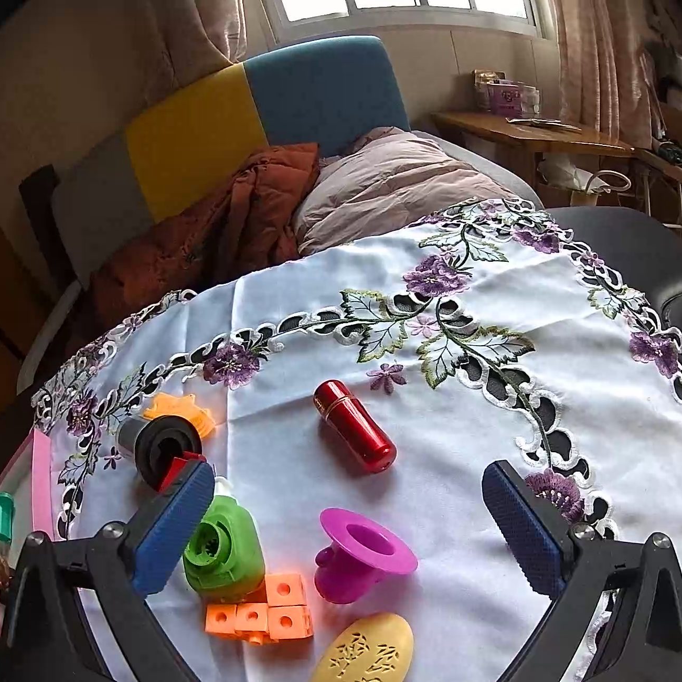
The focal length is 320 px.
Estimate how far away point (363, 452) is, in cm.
19.0
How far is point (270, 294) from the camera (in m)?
0.342
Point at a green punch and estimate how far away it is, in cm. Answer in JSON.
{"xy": [224, 551], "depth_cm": 14.6}
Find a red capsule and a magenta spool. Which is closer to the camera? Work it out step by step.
Red capsule: pixel (355, 425), depth ≈ 19.8 cm
Magenta spool: pixel (361, 554), depth ≈ 12.6 cm
Compare the depths: 12.6 < 19.8
Answer: magenta spool
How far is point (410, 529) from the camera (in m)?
0.170
